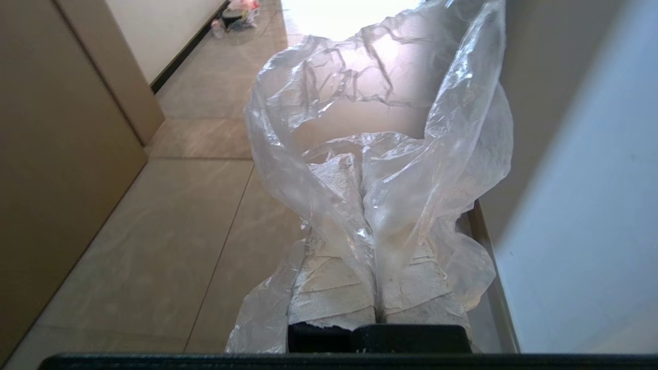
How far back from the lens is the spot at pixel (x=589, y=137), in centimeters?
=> 45.5 centimeters
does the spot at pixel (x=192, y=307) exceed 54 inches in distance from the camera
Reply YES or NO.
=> NO
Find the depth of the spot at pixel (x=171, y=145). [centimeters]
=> 126.4 centimeters
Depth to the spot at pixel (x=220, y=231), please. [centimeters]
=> 96.6 centimeters
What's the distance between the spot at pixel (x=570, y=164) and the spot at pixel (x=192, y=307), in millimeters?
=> 835 millimeters
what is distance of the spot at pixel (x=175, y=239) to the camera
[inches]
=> 37.6 inches
